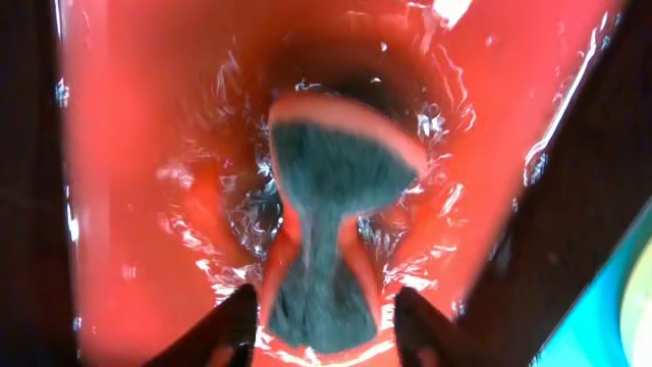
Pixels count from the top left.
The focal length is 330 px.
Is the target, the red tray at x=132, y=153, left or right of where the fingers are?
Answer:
Confirmed: left.
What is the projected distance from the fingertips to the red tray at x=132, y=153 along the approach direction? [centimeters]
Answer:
Still 4.2 cm.
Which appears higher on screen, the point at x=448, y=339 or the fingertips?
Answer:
In the picture, the fingertips appear higher than the point at x=448, y=339.
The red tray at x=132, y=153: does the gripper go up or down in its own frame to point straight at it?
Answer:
Go up.
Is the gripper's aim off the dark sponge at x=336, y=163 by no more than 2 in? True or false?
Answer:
true
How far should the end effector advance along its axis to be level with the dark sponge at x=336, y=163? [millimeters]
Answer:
The dark sponge at x=336, y=163 is 14 mm ahead.
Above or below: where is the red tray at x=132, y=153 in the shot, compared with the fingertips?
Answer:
In the shot, the red tray at x=132, y=153 is above the fingertips.
